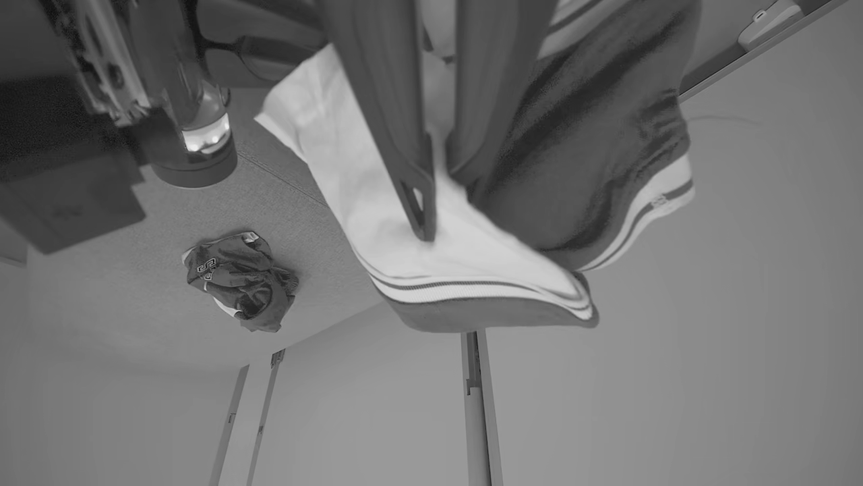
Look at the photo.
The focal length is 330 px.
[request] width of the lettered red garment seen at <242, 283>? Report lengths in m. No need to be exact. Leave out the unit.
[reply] 0.15
